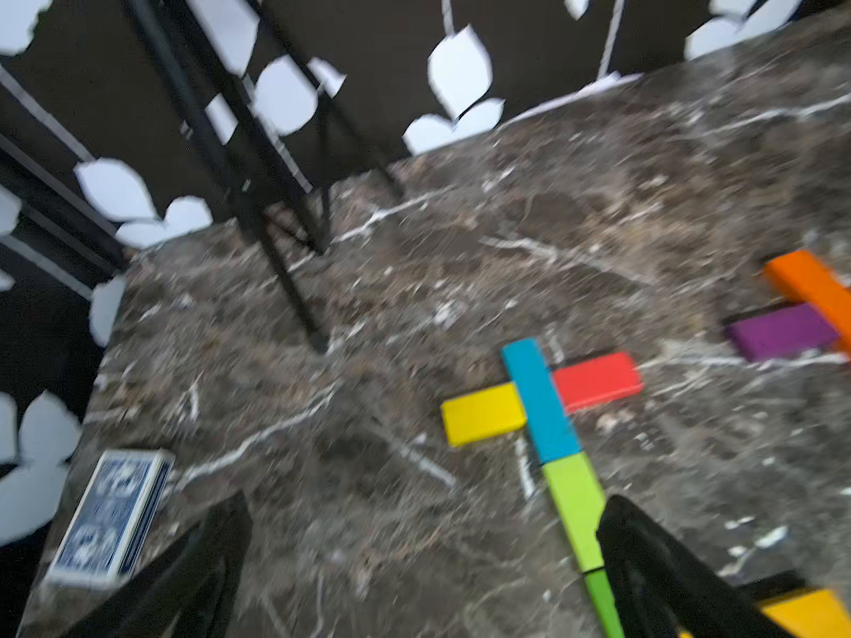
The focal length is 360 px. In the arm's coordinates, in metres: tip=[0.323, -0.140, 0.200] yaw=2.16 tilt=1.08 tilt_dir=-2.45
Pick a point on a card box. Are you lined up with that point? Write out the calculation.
Card box: at (108, 512)
Spot straight below the gripper: (472, 549)
Error right in the image ≈ -0.298 m
Error up in the image ≈ 0.027 m
Image right, in the arm's axes = (cos(yaw), sin(yaw)) = (cos(2.16), sin(2.16)) = (-0.556, 0.831)
Image up, in the arm's axes = (-sin(yaw), cos(yaw)) = (-0.831, -0.556)
Move = error right · image right + error up · image up = -0.298 · (-0.556, 0.831) + 0.027 · (-0.831, -0.556) = (0.143, -0.263) m
Target = tip + move = (0.323, -0.140) + (0.143, -0.263) = (0.466, -0.403) m
Distance to move = √(0.143² + (-0.263)²) = 0.299 m
Lined up (within 0.02 m)? 0.299 ≥ 0.02, so no
